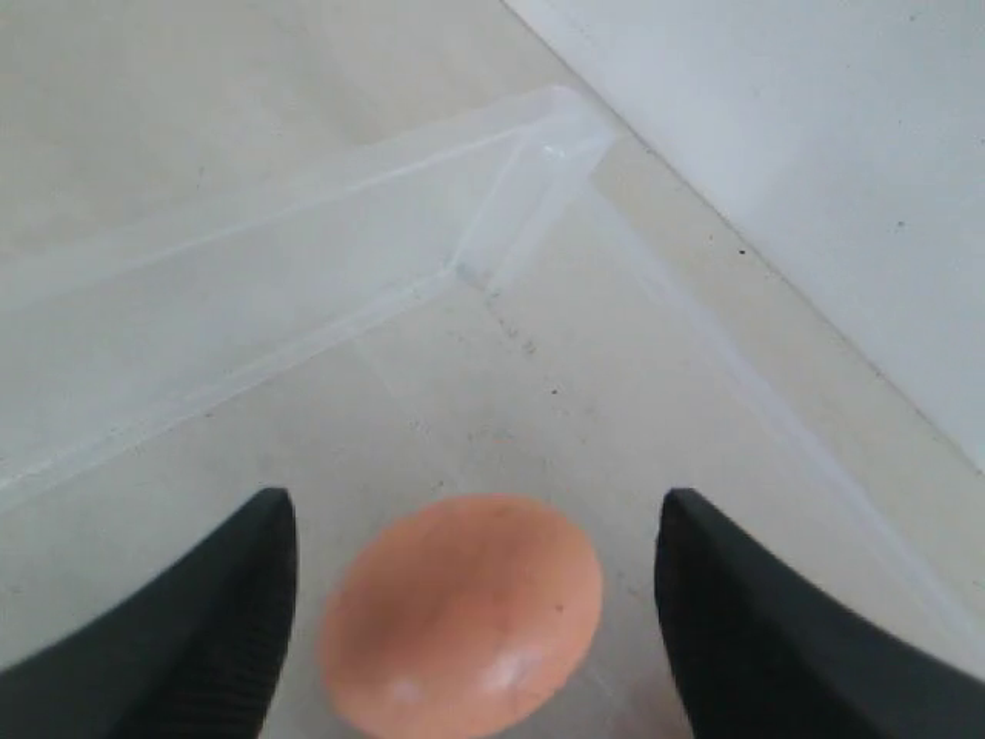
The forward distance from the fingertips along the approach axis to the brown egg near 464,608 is 0.012 m.
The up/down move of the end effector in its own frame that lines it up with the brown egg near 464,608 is 0.023 m down.
